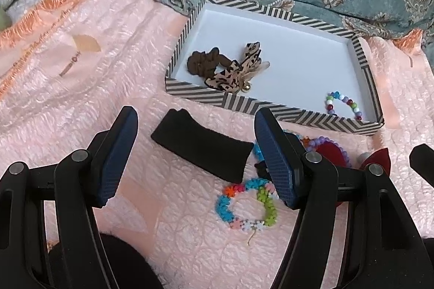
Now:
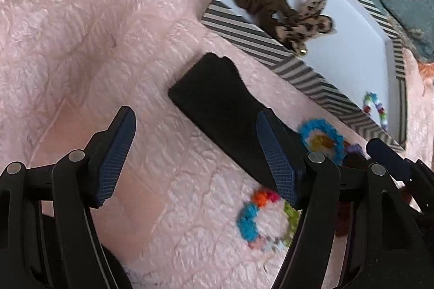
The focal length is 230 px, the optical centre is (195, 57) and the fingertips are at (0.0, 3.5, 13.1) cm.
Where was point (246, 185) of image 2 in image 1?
[217, 184]
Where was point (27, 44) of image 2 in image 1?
[67, 127]
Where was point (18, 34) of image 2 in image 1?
[60, 123]
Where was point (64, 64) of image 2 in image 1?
[90, 133]
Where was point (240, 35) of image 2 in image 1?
[191, 93]
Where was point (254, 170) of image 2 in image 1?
[221, 174]
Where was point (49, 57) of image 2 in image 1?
[81, 131]
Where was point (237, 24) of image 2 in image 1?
[186, 87]
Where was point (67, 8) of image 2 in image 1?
[85, 104]
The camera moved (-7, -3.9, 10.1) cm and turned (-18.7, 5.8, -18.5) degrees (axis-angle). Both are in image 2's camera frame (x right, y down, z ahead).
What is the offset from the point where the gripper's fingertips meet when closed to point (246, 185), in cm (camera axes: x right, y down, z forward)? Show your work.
In image 1: (217, 184)
Lens distortion: large, but it mostly cancels out here
With the camera's turn undone = (217, 184) rotated by (18.7, -5.8, 18.5) degrees = (167, 97)
Parallax in y = 97 − 185 = -88 px
Pixels from centre = 97 − 57 = 40 px
Depth = (focal length × move down − pixels from centre × move ahead) / parallax = (230 × (-3.9) − 40 × 10.1) / (-88) = (-897 − 404) / (-88) = -1301 / (-88) = 14.8 cm
Right of the camera ≈ 3.8 cm
Down from the camera ≈ 9.5 cm
From the fingertips = (right, down, depth) − fingertips = (3.8, 9.5, 14.8) − (0.0, 3.5, 13.1) = (3.8, 6.0, 1.7) cm
Between the fingers? no
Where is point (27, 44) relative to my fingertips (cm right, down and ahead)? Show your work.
In image 1: (67, 127)
Lens distortion: too large to triangulate
Depth ≈ 12.4 cm
Right of the camera ≈ -11.3 cm
Down from the camera ≈ -0.9 cm
From the fingertips = (right, down, depth) − fingertips = (-11.3, -0.9, 12.4) − (0.0, 3.5, 13.1) = (-11.3, -4.4, -0.7) cm
Between the fingers? no
